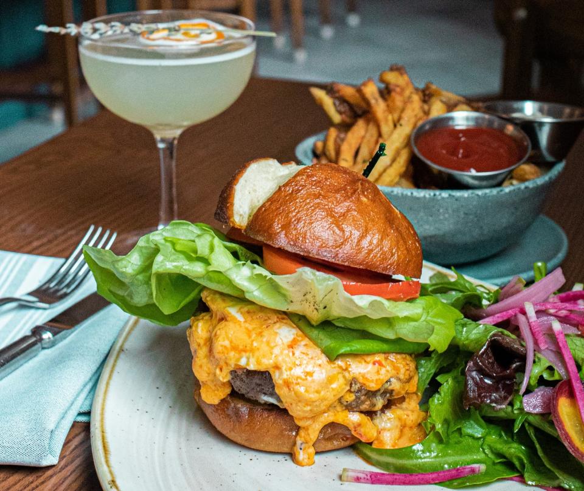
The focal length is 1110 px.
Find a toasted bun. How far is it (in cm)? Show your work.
Pixel: (321, 215)
Opposite edges: (226, 186), (420, 248)
Span in pixels = √((420 - 226)² + (248 - 186)²) = 204 px
True span ≈ 9.4 cm
Depth = focal length × true span / span in pixels = 1110 × 9.4 / 204 = 51.1 cm
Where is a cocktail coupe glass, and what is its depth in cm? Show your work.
Pixel: (168, 77)
Opposite edges: (126, 119), (236, 15)
Span in pixels = √((236 - 126)² + (119 - 15)²) = 151 px
True span ≈ 9.1 cm
Depth = focal length × true span / span in pixels = 1110 × 9.1 / 151 = 66.9 cm
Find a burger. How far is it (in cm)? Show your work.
Pixel: (292, 310)
Opposite edges: (164, 228), (423, 414)
Span in pixels = √((423 - 164)² + (414 - 228)²) = 319 px
True span ≈ 14.5 cm
Depth = focal length × true span / span in pixels = 1110 × 14.5 / 319 = 50.5 cm
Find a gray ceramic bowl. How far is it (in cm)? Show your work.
Pixel: (463, 213)
Opposite edges: (297, 158), (533, 222)
Span in pixels = √((533 - 297)² + (222 - 158)²) = 245 px
True span ≈ 14.0 cm
Depth = focal length × true span / span in pixels = 1110 × 14.0 / 245 = 63.4 cm
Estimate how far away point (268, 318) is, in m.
0.50
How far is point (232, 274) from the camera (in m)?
0.50
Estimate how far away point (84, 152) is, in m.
0.83
